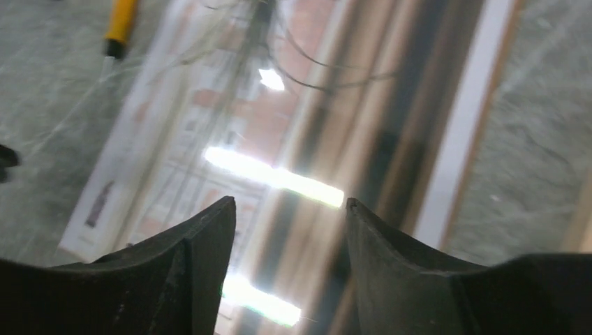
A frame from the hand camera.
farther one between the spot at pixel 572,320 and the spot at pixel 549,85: the spot at pixel 549,85
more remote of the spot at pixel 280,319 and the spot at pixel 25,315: the spot at pixel 280,319
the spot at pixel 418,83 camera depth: 22.9 centimeters
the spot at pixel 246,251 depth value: 23.3 centimeters
